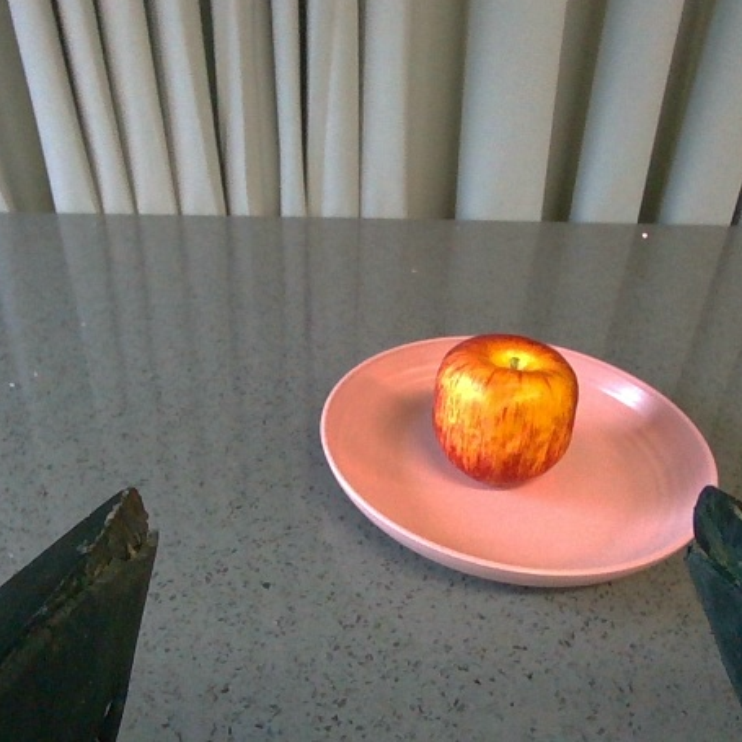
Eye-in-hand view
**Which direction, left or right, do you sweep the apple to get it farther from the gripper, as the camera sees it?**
right

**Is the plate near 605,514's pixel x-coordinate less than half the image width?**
no

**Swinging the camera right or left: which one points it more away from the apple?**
left

